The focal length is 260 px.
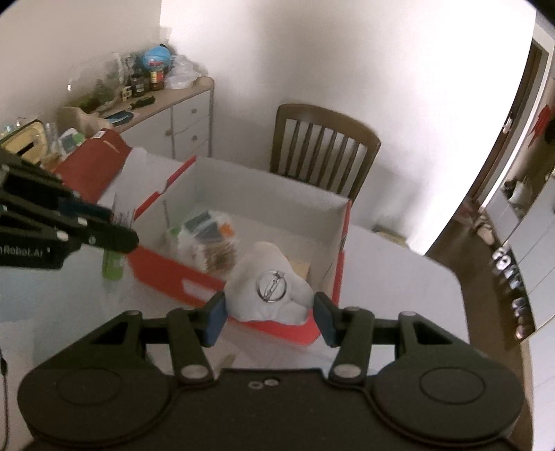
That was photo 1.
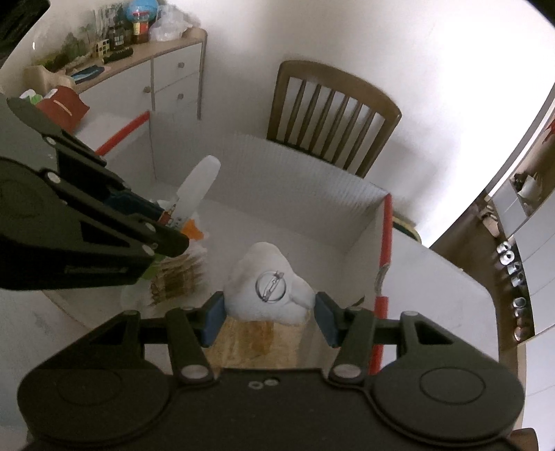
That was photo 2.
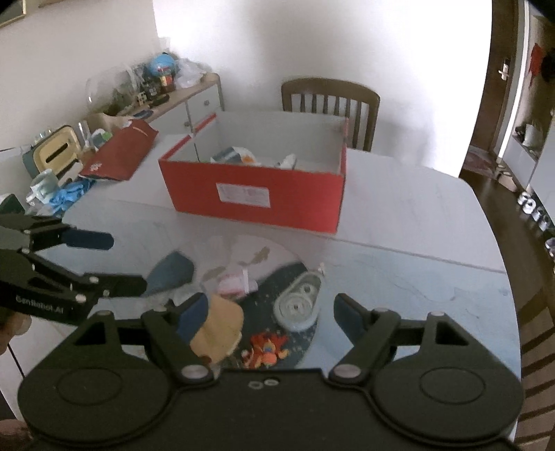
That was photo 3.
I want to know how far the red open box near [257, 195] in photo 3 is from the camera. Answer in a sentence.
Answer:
The camera sees the red open box near [257, 195] in photo 3 at a depth of 360 mm.
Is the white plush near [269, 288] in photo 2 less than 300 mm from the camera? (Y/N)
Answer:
Y
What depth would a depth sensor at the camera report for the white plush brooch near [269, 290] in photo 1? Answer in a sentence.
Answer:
From the look of it, the white plush brooch near [269, 290] in photo 1 is 135 mm from the camera.
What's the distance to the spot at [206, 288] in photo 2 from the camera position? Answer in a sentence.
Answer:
The spot at [206, 288] in photo 2 has a depth from the camera of 238 mm.
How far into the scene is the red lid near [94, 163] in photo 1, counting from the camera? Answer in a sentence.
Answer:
The picture puts the red lid near [94, 163] in photo 1 at a depth of 475 mm.
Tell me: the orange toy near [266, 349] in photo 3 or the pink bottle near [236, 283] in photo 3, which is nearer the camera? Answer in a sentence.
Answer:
The orange toy near [266, 349] in photo 3 and the pink bottle near [236, 283] in photo 3 differ in depth, and the closer of them is the orange toy.
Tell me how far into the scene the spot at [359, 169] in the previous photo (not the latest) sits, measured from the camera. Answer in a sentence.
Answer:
Along the camera's viewing axis, the spot at [359, 169] in the previous photo (not the latest) is 914 mm out.
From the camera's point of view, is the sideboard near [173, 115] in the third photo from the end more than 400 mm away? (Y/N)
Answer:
Y
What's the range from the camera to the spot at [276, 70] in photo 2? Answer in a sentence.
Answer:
Seen from the camera, the spot at [276, 70] in photo 2 lies at a depth of 821 mm.
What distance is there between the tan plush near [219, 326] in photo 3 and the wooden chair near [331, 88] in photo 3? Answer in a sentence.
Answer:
From the tan plush near [219, 326] in photo 3 to the wooden chair near [331, 88] in photo 3 it is 1105 mm.
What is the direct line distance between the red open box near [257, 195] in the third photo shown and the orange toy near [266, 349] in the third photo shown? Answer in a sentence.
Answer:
Measured point to point, the red open box near [257, 195] in the third photo shown and the orange toy near [266, 349] in the third photo shown are 206 mm apart.
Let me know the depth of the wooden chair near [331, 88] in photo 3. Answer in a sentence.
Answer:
The estimated depth of the wooden chair near [331, 88] in photo 3 from the camera is 993 mm.
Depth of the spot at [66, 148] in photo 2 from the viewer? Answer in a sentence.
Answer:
Relative to the camera, the spot at [66, 148] in photo 2 sits at a depth of 99 mm.
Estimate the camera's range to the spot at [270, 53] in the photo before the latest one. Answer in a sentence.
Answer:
Looking through the camera, the spot at [270, 53] in the photo before the latest one is about 775 mm away.
